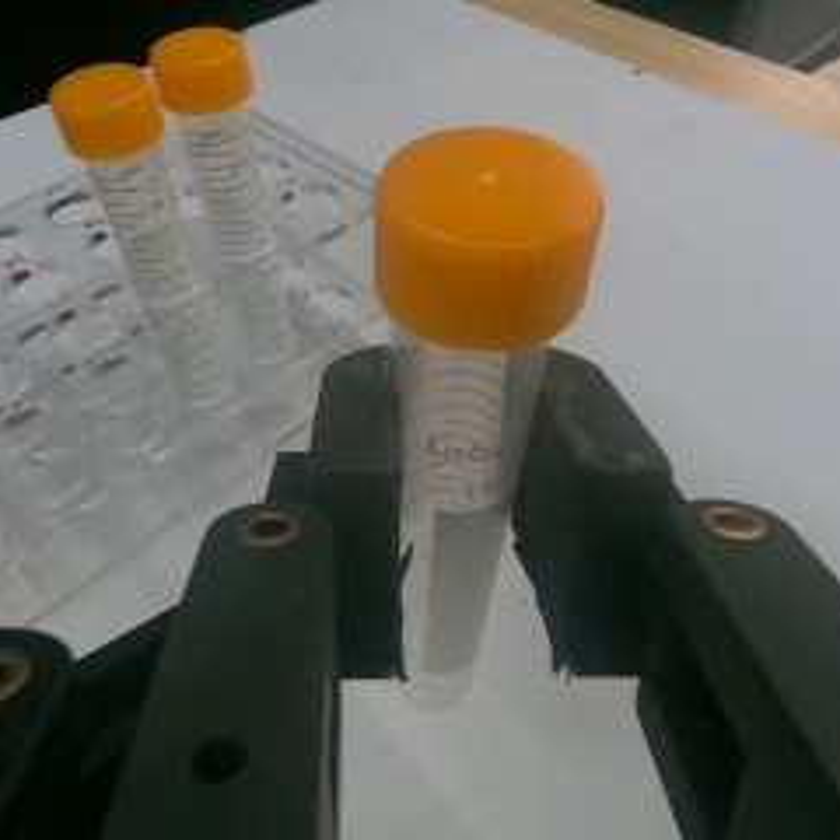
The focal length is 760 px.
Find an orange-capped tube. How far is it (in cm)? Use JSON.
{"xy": [488, 194], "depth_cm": 5.9}
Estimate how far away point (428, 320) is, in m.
0.062
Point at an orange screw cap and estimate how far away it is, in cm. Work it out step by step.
Position in the image: (197, 57)
Edges: (155, 71), (250, 71)
Size in pixels = 250 - 155 = 95 px
True size: about 2.0 cm
Distance = focal length * true size / size in pixels = 760 * 2.0 / 95 = 16.0 cm
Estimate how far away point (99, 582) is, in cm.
21.5
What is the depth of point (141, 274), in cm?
18.3
